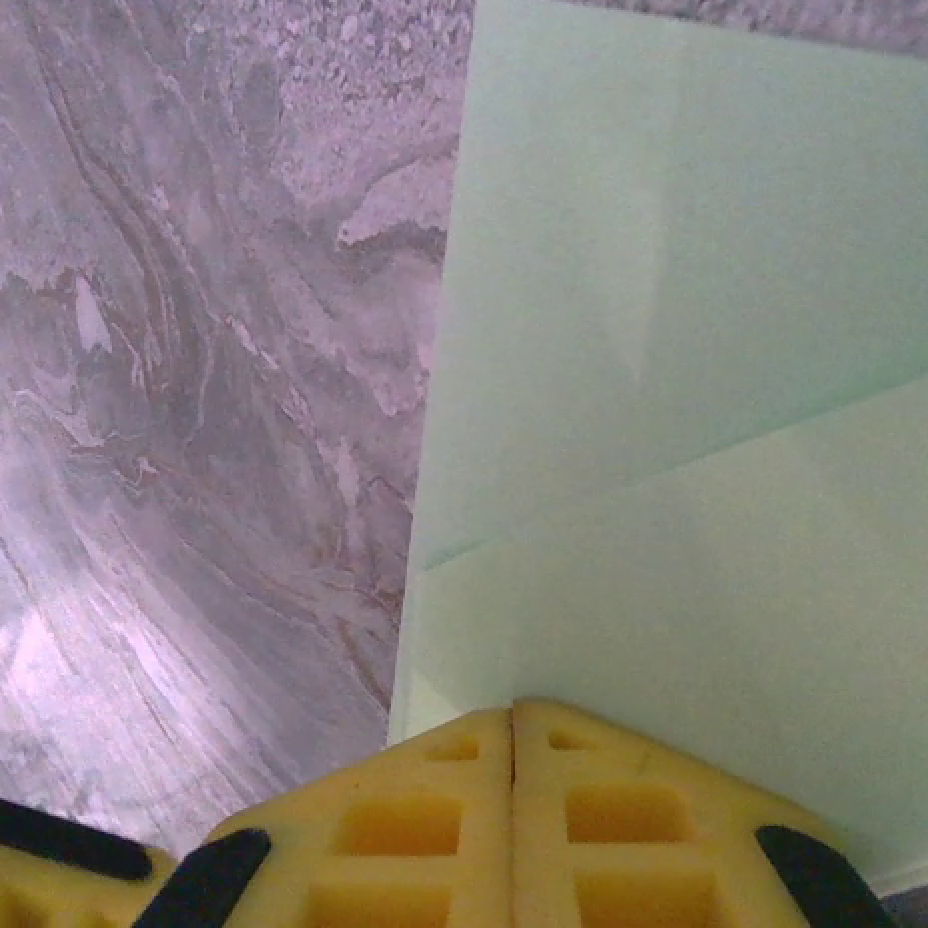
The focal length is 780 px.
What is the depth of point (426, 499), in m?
0.10
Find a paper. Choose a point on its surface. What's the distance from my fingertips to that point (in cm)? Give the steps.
Where the fingertips would meet: pixel (514, 745), depth ≈ 9.3 cm
Paper: pixel (745, 509), depth ≈ 6.6 cm
Ahead = object depth − fingertip depth = 6.6 − 9.3 = -2.7 cm
Right of the fingertips ≈ 1.9 cm
Down from the fingertips ≈ -3.0 cm
Straight-line distance = √(ahead² + right² + down²) = √((-2.7)² + 1.9² + (-3.0)²) = 4.5 cm
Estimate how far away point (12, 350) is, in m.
0.24
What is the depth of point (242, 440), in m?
0.14
